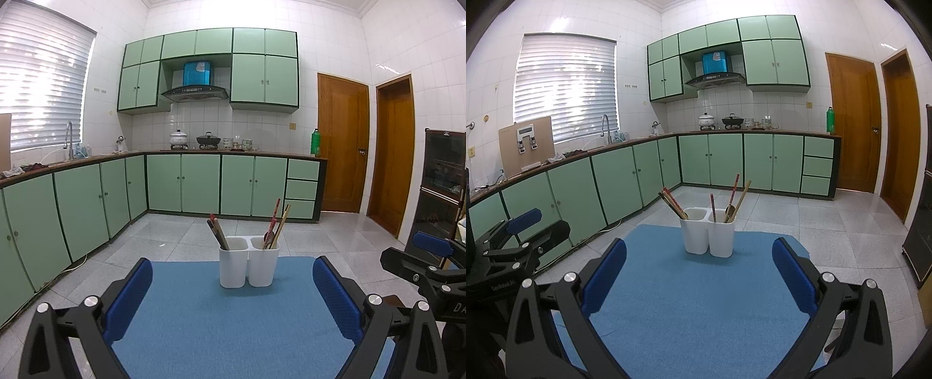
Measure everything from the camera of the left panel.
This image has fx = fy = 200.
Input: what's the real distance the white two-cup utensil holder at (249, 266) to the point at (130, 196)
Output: About 1.87m
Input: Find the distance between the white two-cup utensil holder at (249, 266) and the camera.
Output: About 0.47m
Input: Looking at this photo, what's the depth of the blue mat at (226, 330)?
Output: About 0.33m
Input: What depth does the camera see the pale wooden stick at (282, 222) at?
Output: About 0.50m
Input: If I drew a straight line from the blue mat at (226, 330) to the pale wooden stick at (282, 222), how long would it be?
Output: About 0.30m
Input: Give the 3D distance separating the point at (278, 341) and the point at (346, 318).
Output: About 0.34m
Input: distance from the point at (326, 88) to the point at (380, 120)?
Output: About 0.95m
